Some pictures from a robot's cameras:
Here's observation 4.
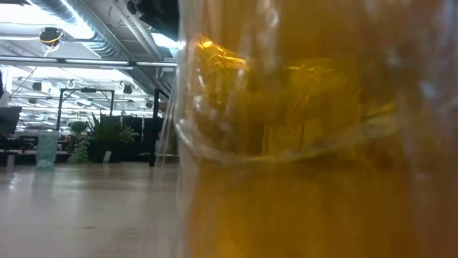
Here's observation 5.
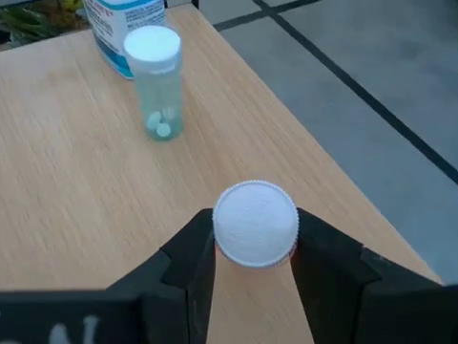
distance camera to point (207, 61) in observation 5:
22.7cm.
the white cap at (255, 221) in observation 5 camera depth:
9.2cm.
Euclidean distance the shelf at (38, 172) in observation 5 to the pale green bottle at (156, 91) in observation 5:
8.3cm.
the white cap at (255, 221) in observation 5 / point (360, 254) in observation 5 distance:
3.1cm.
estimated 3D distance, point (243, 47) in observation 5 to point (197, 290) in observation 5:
188.7cm.
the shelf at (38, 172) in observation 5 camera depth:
16.9cm.
